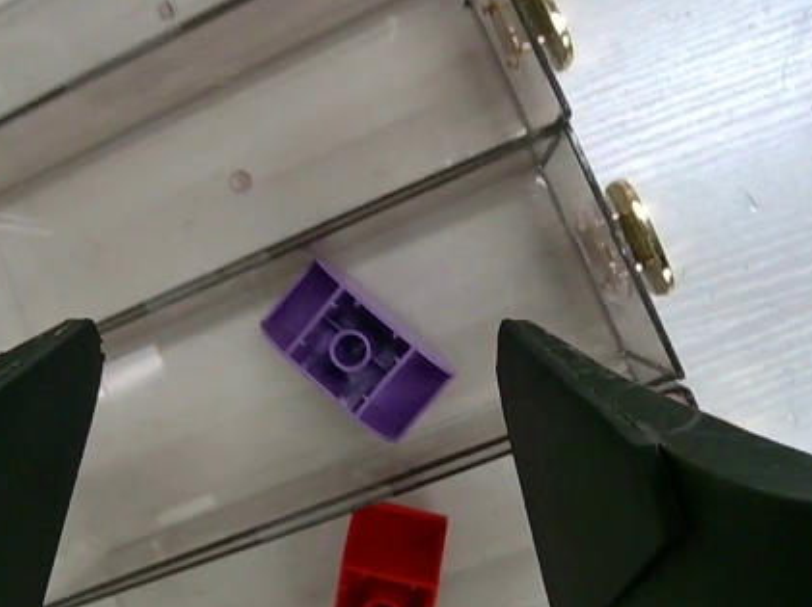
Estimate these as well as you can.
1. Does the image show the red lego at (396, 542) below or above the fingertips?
Below
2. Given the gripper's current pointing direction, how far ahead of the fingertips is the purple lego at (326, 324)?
About 6.1 cm
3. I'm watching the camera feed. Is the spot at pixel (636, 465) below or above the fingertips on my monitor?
Below
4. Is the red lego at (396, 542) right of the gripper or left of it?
Right
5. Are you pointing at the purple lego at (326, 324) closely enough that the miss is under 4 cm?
No
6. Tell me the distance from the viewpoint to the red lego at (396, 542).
About 24.7 cm
